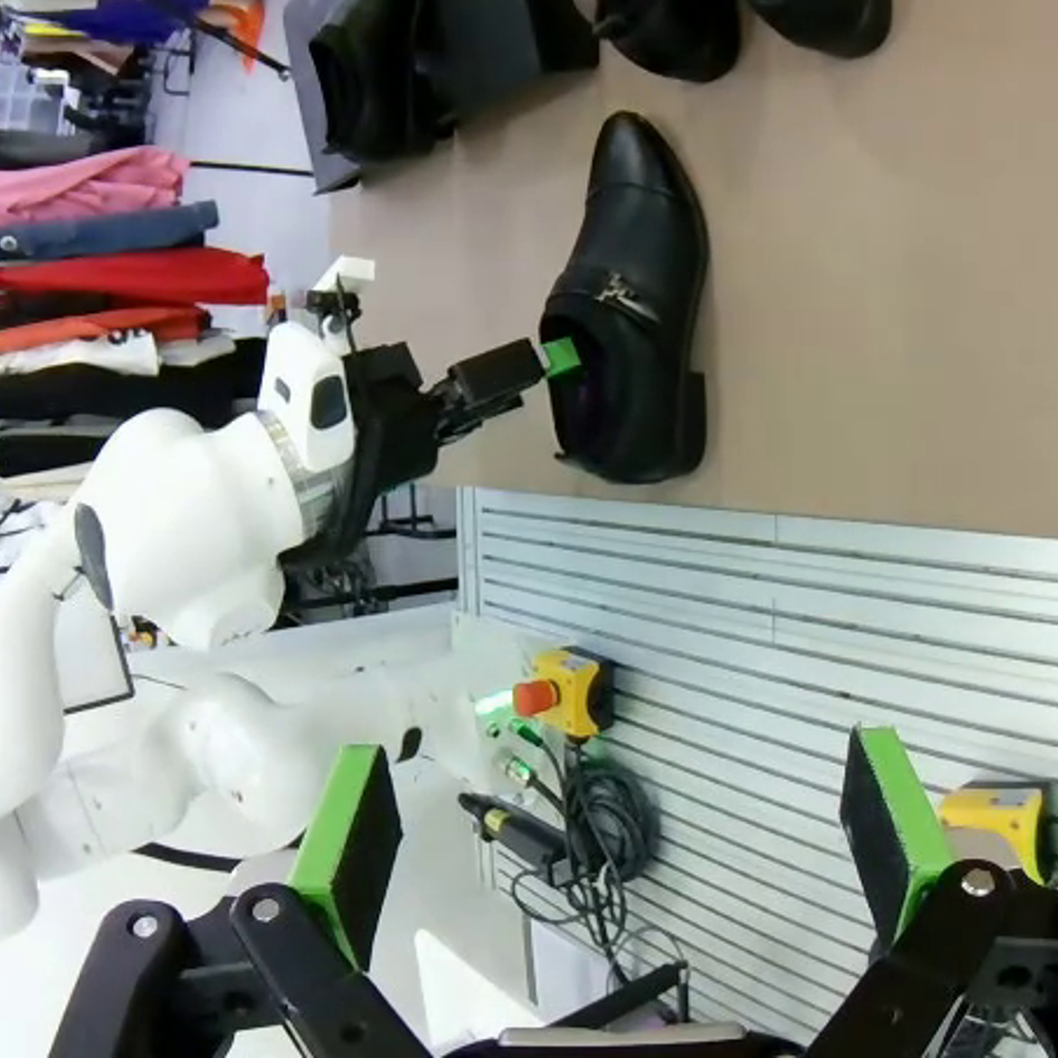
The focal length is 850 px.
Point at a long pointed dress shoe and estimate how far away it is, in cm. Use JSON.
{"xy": [626, 307], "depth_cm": 53.9}
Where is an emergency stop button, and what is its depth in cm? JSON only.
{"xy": [544, 698], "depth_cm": 87.8}
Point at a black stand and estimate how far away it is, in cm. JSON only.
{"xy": [499, 29], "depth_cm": 61.3}
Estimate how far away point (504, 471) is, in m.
0.789
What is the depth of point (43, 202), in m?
1.726
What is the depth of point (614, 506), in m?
0.887
